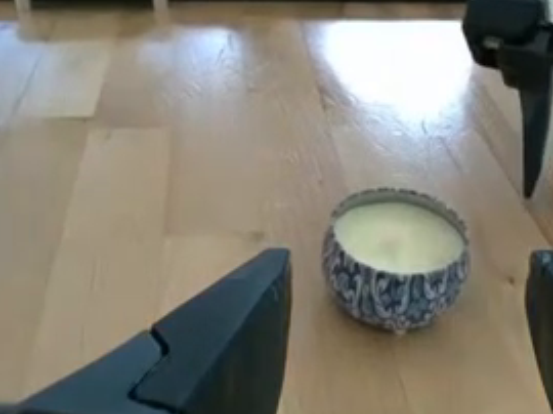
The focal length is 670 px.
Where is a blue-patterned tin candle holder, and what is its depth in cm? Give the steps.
Position in the image: (396, 251)
Edge pixels: (322, 260), (468, 260)
Span in the image = 468 - 322 = 146 px
Real span ≈ 5.9 cm
Distance = focal length * real span / span in the image = 670 * 5.9 / 146 = 27.1 cm
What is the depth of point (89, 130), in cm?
38.7
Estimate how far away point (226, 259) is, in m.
0.306
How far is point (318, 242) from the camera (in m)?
0.321
